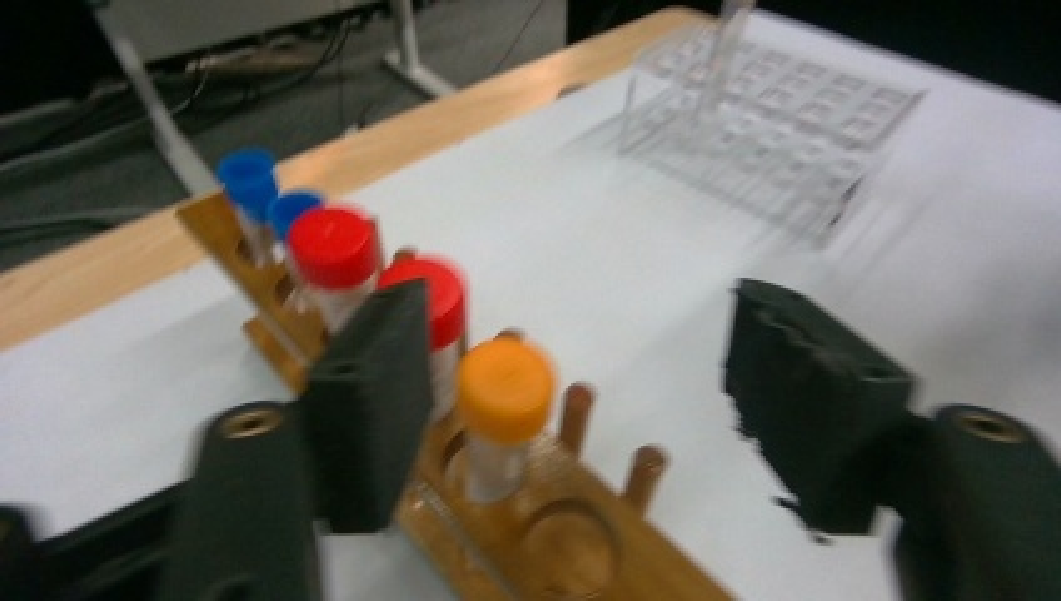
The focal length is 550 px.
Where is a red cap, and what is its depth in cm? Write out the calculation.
Location: (334, 251)
Opposite edges: (289, 249), (376, 249)
Size in the image = 376 - 289 = 87 px
Actual size: about 2.0 cm
Distance = focal length * actual size / size in the image = 550 * 2.0 / 87 = 12.6 cm
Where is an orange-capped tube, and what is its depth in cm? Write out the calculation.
Location: (506, 381)
Opposite edges: (464, 419), (546, 419)
Size in the image = 546 - 464 = 82 px
Actual size: about 1.7 cm
Distance = focal length * actual size / size in the image = 550 * 1.7 / 82 = 11.4 cm
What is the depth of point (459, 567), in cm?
19.1
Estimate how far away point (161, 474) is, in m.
0.23
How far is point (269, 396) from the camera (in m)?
0.26
